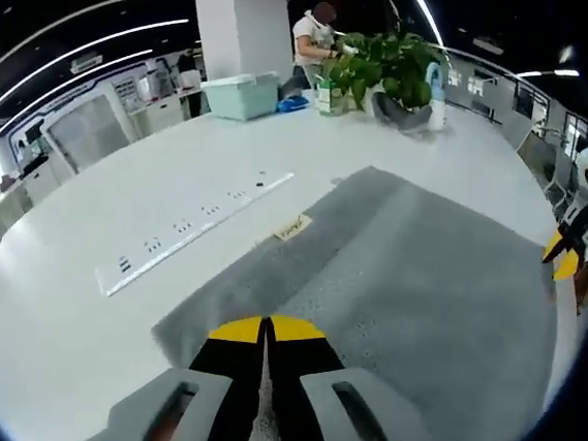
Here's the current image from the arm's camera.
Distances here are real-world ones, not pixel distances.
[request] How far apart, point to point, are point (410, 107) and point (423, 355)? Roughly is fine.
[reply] 0.59 m
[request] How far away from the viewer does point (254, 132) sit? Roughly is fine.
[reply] 0.48 m
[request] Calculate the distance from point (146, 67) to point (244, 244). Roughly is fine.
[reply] 6.49 m
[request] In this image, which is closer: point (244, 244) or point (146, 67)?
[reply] point (244, 244)
